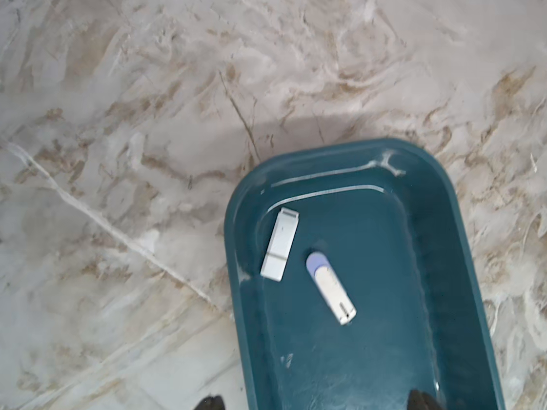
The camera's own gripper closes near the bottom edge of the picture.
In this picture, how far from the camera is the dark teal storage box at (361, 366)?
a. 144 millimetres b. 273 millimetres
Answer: b
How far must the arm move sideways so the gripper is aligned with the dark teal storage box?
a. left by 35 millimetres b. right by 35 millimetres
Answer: b
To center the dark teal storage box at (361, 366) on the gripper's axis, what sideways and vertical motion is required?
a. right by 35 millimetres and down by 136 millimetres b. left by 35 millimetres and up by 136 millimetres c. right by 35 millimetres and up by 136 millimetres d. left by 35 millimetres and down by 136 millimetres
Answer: a
